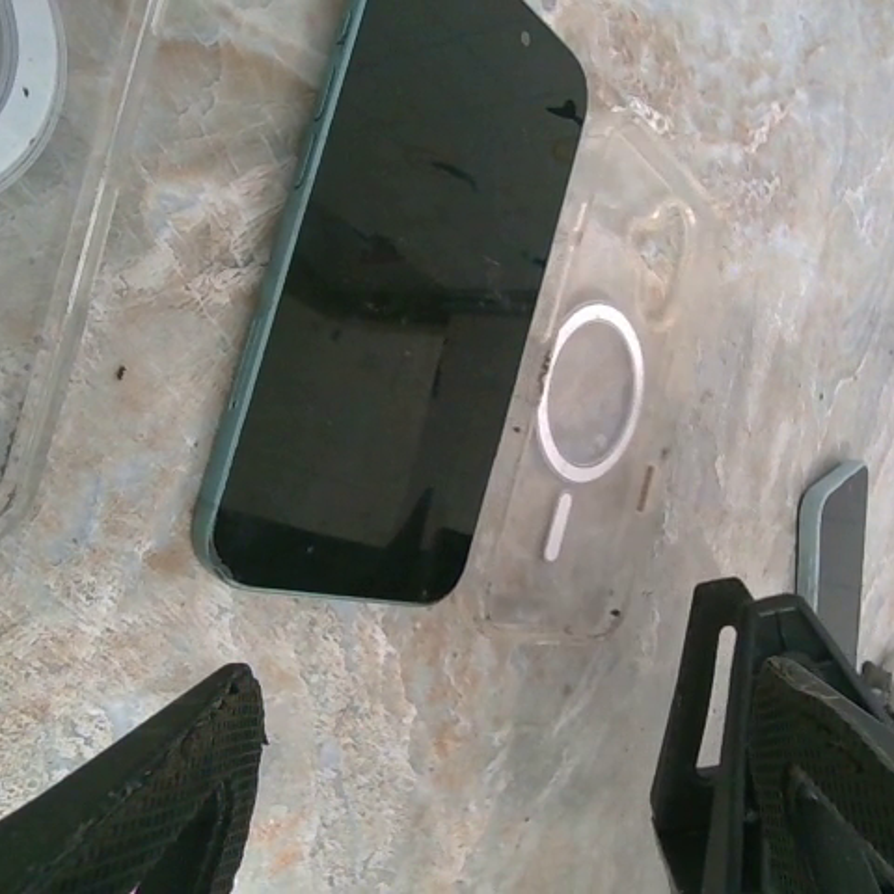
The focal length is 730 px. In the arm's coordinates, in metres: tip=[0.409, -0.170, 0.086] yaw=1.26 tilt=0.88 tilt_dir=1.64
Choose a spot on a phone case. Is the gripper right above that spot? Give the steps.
Phone case: at (602, 399)
Going straight down, the gripper lands at: (236, 578)
Offset right in the image ≈ 0.131 m
Offset up in the image ≈ 0.022 m
Image right, in the arm's axes = (cos(yaw), sin(yaw)) = (cos(1.26), sin(1.26)) = (0.306, 0.952)
Image up, in the arm's axes = (-sin(yaw), cos(yaw)) = (-0.952, 0.306)
Move = offset right × image right + offset up × image up = 0.131 × (0.306, 0.952) + 0.022 × (-0.952, 0.306) = (0.019, 0.131) m
Goal = tip + move = (0.409, -0.170) + (0.019, 0.131) = (0.428, -0.039) m
Length of the move = √(0.019² + 0.131²) = 0.132 m
Lined up (within 0.02 m)? 0.132 ≥ 0.02, so no
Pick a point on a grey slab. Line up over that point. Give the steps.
Grey slab: at (835, 541)
Going straight down, the gripper lands at: (236, 578)
Offset right in the image ≈ 0.327 m
Offset up in the image ≈ -0.070 m (as if seen from straight overhead; perspective puts the point's pixel above the landing spot)
Image right, in the arm's axes = (cos(yaw), sin(yaw)) = (cos(1.26), sin(1.26)) = (0.306, 0.952)
Image up, in the arm's axes = (-sin(yaw), cos(yaw)) = (-0.952, 0.306)
Move = offset right × image right + offset up × image up = 0.327 × (0.306, 0.952) + (-0.070) × (-0.952, 0.306) = (0.167, 0.290) m
Goal = tip + move = (0.409, -0.170) + (0.167, 0.290) = (0.576, 0.120) m
Length of the move = √(0.167² + 0.290²) = 0.335 m
Already lined up (within 0.02 m)? 0.335 ≥ 0.02, so no
